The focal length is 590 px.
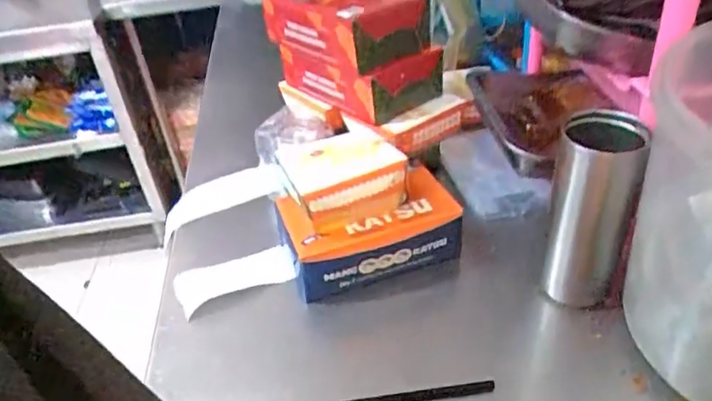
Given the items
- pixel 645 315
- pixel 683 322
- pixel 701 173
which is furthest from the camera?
pixel 645 315

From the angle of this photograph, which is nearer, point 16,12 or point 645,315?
point 645,315

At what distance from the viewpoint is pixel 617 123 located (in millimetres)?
502

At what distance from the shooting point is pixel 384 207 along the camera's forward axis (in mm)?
590

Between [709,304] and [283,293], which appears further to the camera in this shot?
[283,293]

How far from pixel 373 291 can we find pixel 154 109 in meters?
1.262

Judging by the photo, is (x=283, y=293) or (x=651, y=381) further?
(x=283, y=293)

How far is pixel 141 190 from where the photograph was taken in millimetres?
1796

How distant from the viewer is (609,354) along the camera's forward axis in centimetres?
55.9

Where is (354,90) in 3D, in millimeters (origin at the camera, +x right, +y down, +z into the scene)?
(-2, -126, 676)

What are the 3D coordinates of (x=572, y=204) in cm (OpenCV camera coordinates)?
(19.6, 0.4, 53.3)

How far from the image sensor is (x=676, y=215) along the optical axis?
424mm

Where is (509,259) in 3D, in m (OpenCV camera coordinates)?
(0.170, 0.065, 0.651)

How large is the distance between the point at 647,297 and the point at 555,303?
4.44 inches

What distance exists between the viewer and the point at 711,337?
417 millimetres

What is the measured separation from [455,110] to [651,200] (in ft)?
0.868

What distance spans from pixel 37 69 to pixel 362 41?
1388 mm

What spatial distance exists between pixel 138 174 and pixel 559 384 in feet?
4.799

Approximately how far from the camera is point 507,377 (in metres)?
0.616

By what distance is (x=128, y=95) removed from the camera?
1.629 metres

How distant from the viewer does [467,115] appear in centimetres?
79.7

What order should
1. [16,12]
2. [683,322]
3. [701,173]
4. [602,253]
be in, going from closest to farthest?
1. [701,173]
2. [683,322]
3. [602,253]
4. [16,12]

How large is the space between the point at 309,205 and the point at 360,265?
82 millimetres
